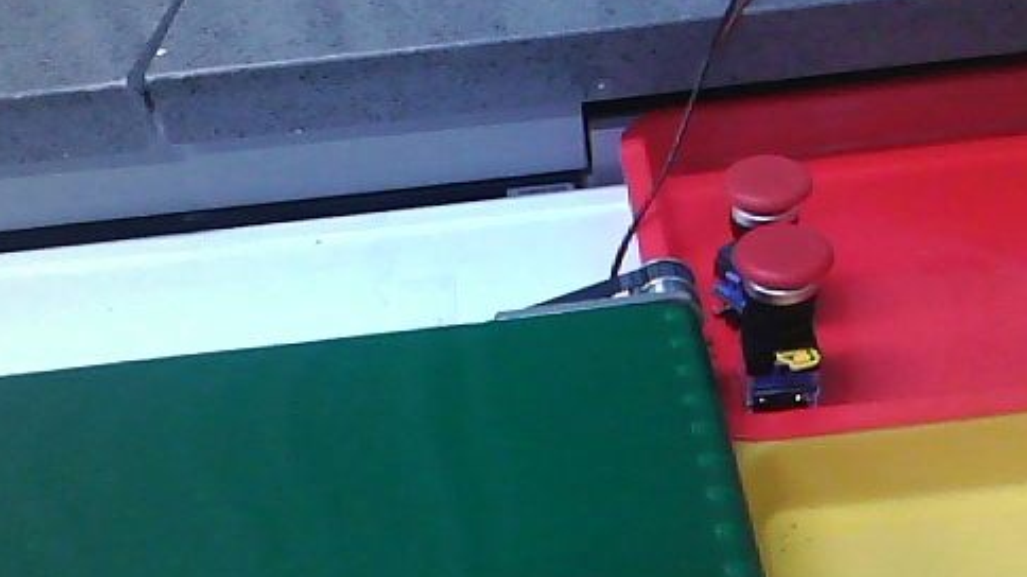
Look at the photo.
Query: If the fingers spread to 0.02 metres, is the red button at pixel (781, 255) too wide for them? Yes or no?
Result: Yes
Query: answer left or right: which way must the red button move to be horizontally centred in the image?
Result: Left
